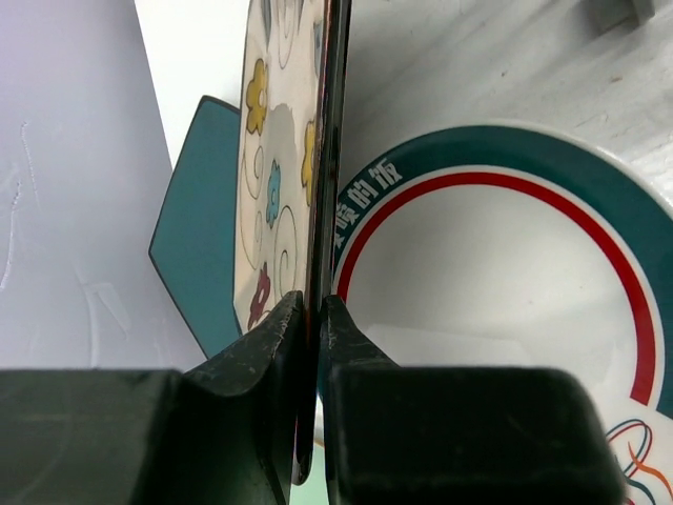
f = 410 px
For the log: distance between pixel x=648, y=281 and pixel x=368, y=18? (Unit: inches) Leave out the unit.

8

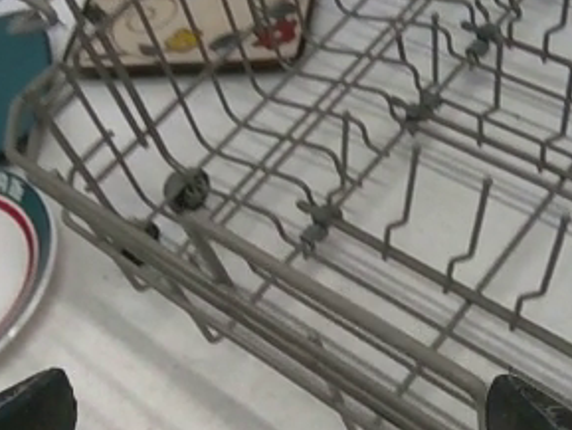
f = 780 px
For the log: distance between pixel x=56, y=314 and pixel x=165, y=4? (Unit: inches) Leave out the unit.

12

